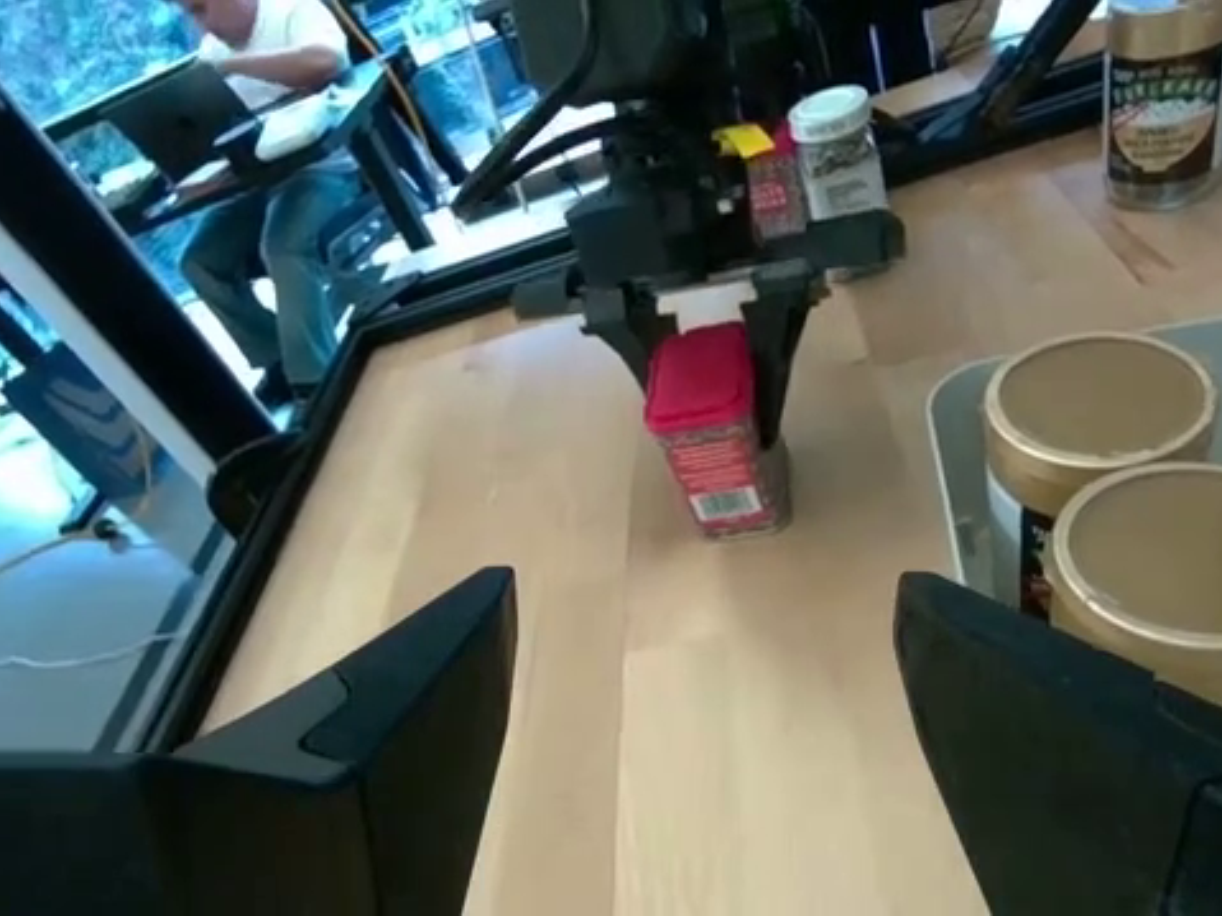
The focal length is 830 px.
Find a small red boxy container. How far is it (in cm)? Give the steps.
Pixel: (700, 376)
Edges: (682, 336), (748, 535)
Apparent size = √((748 - 682)² + (535 - 336)²) = 210 px
Physical size ≈ 9.9 cm
Distance = focal length · physical size / apparent size = 830 · 9.9 / 210 = 39.1 cm
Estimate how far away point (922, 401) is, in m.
0.42
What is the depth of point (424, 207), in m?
2.41
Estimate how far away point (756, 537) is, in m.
0.39
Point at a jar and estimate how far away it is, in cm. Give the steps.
Pixel: (1103, 404)
Edges: (990, 525), (1167, 345)
Apparent size = √((1167 - 990)² + (525 - 345)²) = 252 px
Physical size ≈ 7.2 cm
Distance = focal length · physical size / apparent size = 830 · 7.2 / 252 = 23.7 cm
